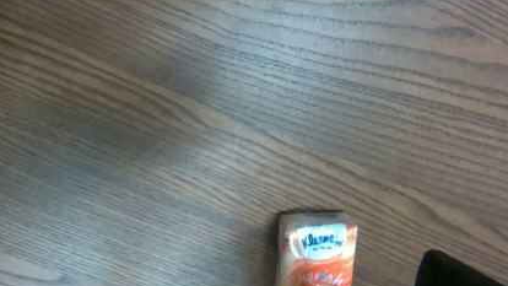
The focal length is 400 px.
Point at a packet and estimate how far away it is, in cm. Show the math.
Position in the image: (319, 235)
Endpoints: (278, 262), (353, 268)
Apparent size = sqrt((353 - 278)**2 + (268 - 262)**2) = 75 px
Actual size ~ 5.3 cm
Distance from the camera = focal length * actual size / apparent size = 400 * 5.3 / 75 = 28.3 cm
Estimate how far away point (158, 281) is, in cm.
30.7
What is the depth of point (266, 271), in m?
0.310
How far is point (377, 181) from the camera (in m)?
0.296
